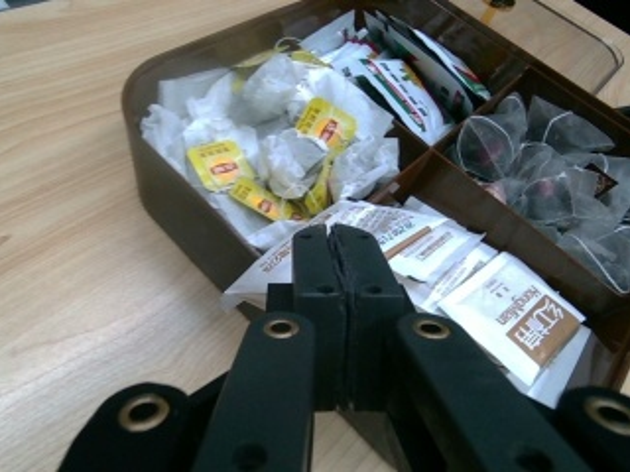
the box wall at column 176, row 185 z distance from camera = 0.184 m.
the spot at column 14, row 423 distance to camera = 0.167 m.
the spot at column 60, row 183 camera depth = 0.229 m.
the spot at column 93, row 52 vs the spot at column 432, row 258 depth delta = 0.067 m.
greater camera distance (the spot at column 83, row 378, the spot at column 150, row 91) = The spot at column 150, row 91.
